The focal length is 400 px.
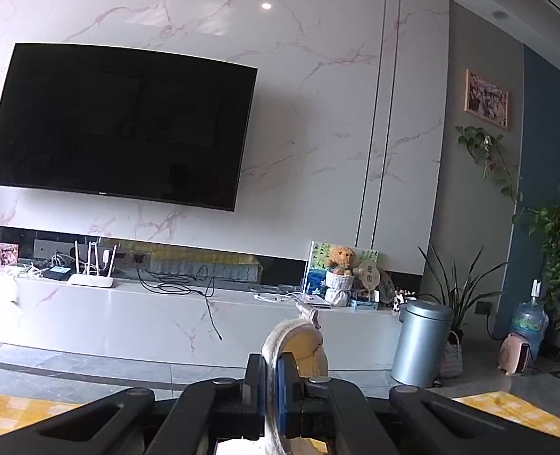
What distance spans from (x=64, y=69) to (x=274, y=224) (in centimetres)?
124.0

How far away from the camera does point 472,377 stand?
1843mm

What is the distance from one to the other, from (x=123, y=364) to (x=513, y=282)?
247.5cm

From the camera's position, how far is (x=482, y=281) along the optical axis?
2352 millimetres

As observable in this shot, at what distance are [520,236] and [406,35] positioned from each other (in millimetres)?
1536

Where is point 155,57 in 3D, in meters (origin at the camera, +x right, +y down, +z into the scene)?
(-0.544, -0.768, 1.596)

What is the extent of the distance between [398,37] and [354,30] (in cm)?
28.3

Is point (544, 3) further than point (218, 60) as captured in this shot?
Yes

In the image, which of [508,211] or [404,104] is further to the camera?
[508,211]

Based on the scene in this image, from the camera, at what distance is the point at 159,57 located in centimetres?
160.1

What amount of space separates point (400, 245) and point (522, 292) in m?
1.19

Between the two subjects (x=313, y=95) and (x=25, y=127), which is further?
(x=313, y=95)

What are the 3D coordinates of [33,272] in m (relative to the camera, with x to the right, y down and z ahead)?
(-1.064, 0.171, 1.474)

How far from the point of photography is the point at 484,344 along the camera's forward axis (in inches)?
93.63

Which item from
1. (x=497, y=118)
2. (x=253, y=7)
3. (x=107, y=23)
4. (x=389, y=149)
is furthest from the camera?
(x=497, y=118)

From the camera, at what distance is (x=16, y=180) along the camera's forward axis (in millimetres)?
1463

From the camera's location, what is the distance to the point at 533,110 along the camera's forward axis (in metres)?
2.41

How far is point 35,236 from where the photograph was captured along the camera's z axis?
63.39 inches

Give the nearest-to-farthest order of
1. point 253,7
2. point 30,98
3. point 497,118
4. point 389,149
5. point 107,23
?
point 30,98
point 107,23
point 253,7
point 389,149
point 497,118

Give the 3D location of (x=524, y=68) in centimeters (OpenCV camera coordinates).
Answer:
(180.3, -123.2, 237.9)

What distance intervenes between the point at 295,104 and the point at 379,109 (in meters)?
0.47

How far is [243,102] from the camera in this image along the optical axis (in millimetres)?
1717

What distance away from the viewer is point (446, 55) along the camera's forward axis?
2140 mm
